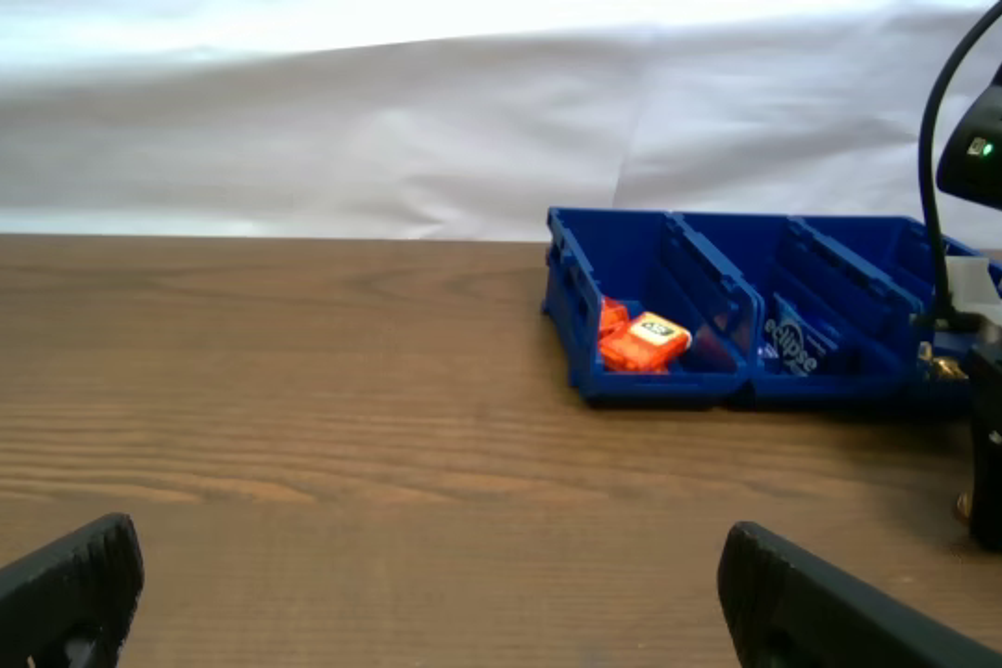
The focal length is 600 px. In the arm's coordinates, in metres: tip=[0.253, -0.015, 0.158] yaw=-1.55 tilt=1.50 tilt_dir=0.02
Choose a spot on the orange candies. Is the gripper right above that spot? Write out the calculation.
Orange candies: at (642, 338)
Where the gripper would land: below the picture
Error right in the picture ≈ 0.138 m
Error up in the picture ≈ 0.293 m
Picture right, in the arm's axes = (cos(yaw), sin(yaw)) = (cos(-1.55), sin(-1.55)) = (0.021, -1.000)
Picture up, in the arm's axes = (-sin(yaw), cos(yaw)) = (1.000, 0.021)
Move = error right × picture right + error up × picture up = 0.138 × (0.021, -1.000) + 0.293 × (1.000, 0.021) = (0.296, -0.132) m
New position = tip + move = (0.253, -0.015) + (0.296, -0.132) = (0.549, -0.147) m
Distance to move = √(0.296² + (-0.132)²) = 0.324 m
Lined up (within 0.02 m)? 0.324 ≥ 0.02, so no
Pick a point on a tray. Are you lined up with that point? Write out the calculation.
Tray: at (652, 379)
Where the gripper would land: below the picture
Error right in the picture ≈ 0.136 m
Error up in the picture ≈ 0.254 m
Picture right, in the arm's axes = (cos(yaw), sin(yaw)) = (cos(-1.55), sin(-1.55)) = (0.021, -1.000)
Picture up, in the arm's axes = (-sin(yaw), cos(yaw)) = (1.000, 0.021)
Move = error right × picture right + error up × picture up = 0.136 × (0.021, -1.000) + 0.254 × (1.000, 0.021) = (0.257, -0.131) m
New position = tip + move = (0.253, -0.015) + (0.257, -0.131) = (0.510, -0.146) m
Distance to move = √(0.257² + (-0.131)²) = 0.288 m
Lined up (within 0.02 m)? 0.288 ≥ 0.02, so no
